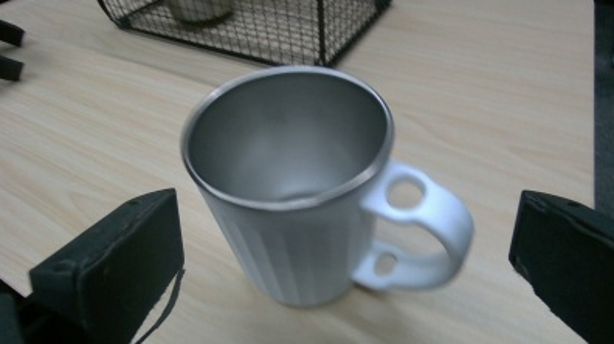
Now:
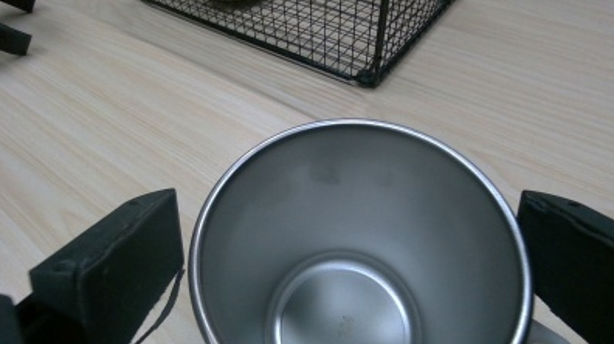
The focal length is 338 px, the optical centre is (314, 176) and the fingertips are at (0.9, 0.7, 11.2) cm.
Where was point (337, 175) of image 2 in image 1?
[284, 117]
